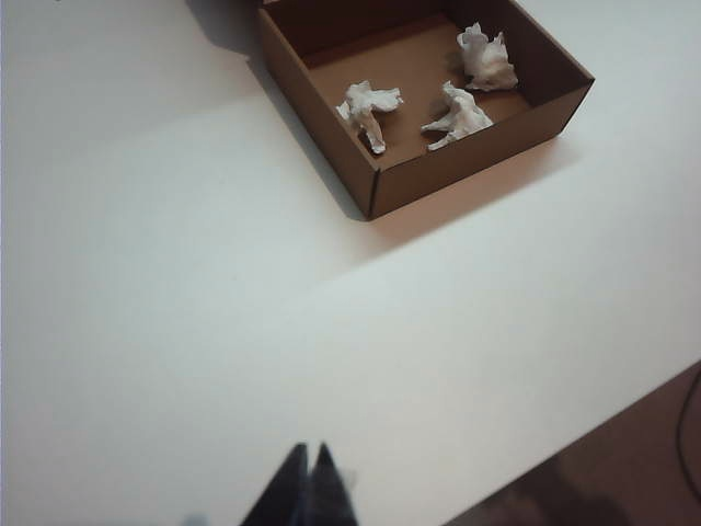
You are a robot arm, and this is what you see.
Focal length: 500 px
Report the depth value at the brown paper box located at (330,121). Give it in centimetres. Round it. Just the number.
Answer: 37
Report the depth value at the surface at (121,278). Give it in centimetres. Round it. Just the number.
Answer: 35
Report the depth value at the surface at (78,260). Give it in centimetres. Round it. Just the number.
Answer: 35
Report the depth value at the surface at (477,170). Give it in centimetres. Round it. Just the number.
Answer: 42
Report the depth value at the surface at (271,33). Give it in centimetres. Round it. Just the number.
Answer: 40
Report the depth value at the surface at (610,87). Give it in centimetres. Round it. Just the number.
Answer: 48
